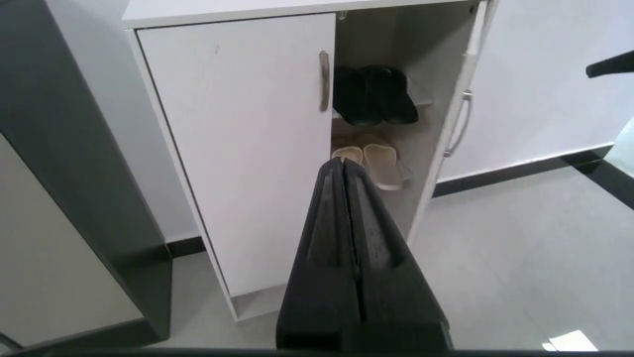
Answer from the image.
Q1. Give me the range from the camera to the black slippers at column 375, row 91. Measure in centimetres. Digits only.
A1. 63

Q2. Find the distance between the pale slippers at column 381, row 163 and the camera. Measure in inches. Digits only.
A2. 31

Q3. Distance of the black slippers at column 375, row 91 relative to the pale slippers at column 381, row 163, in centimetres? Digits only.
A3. 22

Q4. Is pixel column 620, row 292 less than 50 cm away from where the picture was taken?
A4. no

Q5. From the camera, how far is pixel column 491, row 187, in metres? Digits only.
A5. 1.25

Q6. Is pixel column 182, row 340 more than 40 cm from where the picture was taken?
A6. yes

